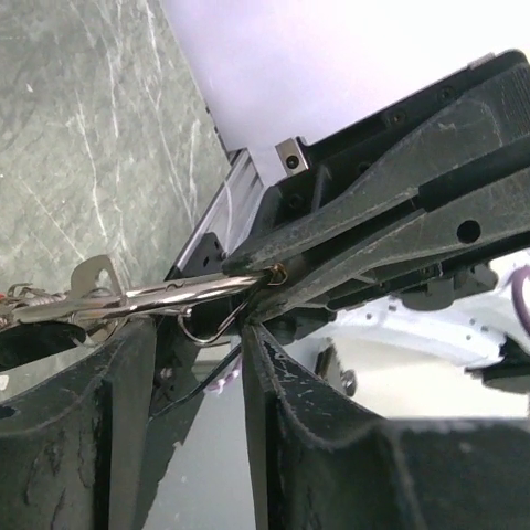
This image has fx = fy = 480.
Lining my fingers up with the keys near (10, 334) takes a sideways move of 0.055 m to the left.
